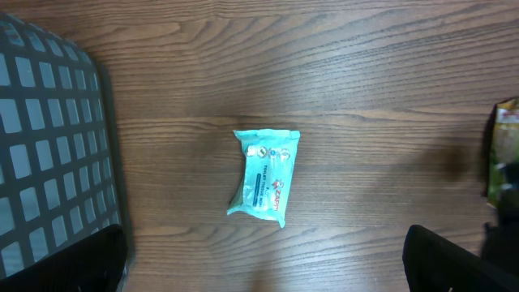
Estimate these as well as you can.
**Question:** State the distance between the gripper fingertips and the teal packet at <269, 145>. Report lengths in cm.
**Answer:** The fingertips are 25.0 centimeters from the teal packet at <269, 145>.

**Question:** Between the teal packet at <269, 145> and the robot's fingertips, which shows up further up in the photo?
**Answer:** In the photo, the teal packet at <269, 145> appears further up.

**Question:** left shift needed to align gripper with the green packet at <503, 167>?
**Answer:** no

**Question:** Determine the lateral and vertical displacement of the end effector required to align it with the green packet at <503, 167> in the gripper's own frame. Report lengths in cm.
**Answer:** In gripper coordinates, pointing the fingers straight at the green packet at <503, 167> calls for a shift of 30.2 centimeters right and 9.4 centimeters down.

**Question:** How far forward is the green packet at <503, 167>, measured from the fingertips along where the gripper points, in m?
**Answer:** Estimated 0.210 meters.

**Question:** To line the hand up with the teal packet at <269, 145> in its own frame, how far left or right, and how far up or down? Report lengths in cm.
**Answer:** The sideways and vertical offset from the gripper's axis to the teal packet at <269, 145> is 1.1 centimeters right and 7.7 centimeters down.

